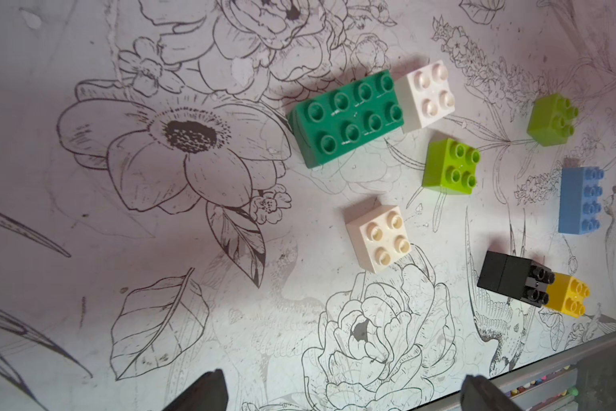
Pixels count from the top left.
If a second camera were placed far out along the first camera's view direction, facing back at it, which object would it see as more distant, the long blue brick at (579, 188) or the long dark green plastic brick at (341, 119)? The long dark green plastic brick
Because of the white square plastic brick at (427, 99), which side of the frame is the risky lane, left or right? Right
A graduated filter darkens the photo progressively toward its top edge. Which of the long blue brick at (579, 188) or the long dark green plastic brick at (341, 119) gets darkened more? The long dark green plastic brick
If your gaze crosses the photo side to side and lands on the long dark green plastic brick at (341, 119) earlier than the lime square brick at (453, 159), which edge is it heading toward, right or left? Right
If a marble started at the lime square brick at (453, 159) and rolled straight toward the left edge of the photo, would it cross the photo's centre line? Yes
From the wrist camera's view, if the gripper slides right, is it moving away from or toward the white square plastic brick at (427, 99)? Toward
